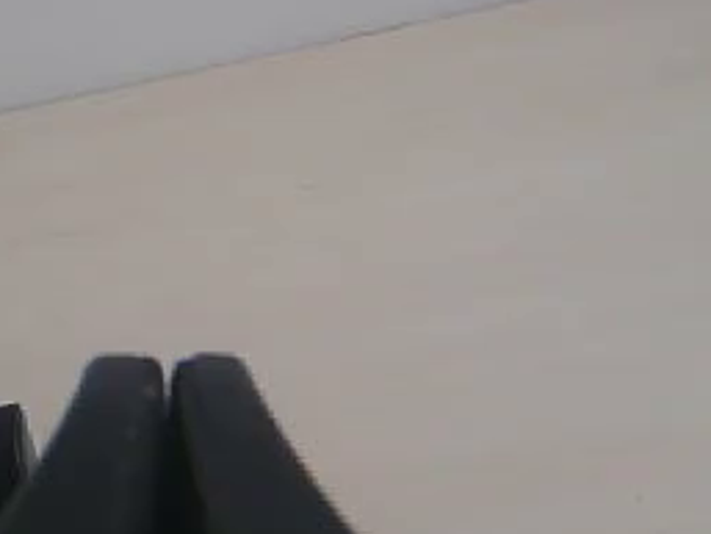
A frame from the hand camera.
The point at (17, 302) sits fifty-four centimetres from the camera.
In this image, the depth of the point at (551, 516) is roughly forty-two centimetres.
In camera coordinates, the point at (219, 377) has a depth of eleven centimetres.
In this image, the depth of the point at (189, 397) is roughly eleven centimetres.
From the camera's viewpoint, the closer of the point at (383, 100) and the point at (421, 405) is the point at (421, 405).
